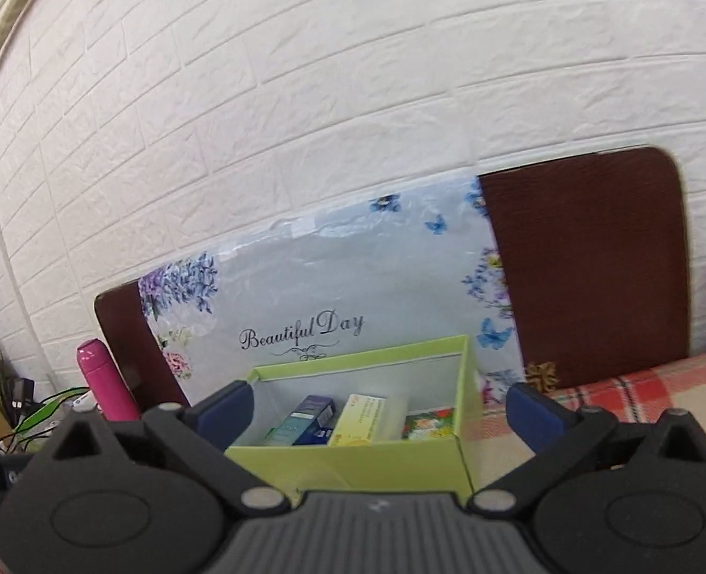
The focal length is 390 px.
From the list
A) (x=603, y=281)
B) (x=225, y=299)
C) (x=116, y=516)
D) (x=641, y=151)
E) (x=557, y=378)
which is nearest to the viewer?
(x=116, y=516)

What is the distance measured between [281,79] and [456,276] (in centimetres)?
28.5

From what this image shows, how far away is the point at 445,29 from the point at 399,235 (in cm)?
21.9

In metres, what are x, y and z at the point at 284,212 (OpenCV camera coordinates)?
(-0.079, -0.085, 0.444)

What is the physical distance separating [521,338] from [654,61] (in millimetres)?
336

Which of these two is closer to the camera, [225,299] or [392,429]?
[392,429]

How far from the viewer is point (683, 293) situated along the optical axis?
12.19 inches

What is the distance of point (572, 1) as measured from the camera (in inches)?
10.78

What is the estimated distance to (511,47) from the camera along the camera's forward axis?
0.31 metres

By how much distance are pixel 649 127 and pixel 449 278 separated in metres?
0.27

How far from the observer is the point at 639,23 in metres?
0.26

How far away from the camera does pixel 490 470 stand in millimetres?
316

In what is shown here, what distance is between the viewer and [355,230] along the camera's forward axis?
40.1cm

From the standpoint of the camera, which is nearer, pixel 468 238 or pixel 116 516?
pixel 116 516

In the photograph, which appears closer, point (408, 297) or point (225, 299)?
point (408, 297)

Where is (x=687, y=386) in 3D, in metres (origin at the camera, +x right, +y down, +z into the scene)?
(0.329, 0.100, 0.278)

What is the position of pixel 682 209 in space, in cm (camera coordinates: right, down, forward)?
(32.7, -7.9, 28.9)

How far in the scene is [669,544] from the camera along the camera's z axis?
3.3 cm

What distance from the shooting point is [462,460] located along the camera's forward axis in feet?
0.86

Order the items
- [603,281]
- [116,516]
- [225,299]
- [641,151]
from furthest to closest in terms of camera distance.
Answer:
[225,299]
[603,281]
[641,151]
[116,516]

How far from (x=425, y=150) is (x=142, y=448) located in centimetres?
36.6

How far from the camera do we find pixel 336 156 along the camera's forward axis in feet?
1.33

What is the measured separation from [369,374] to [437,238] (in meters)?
0.17
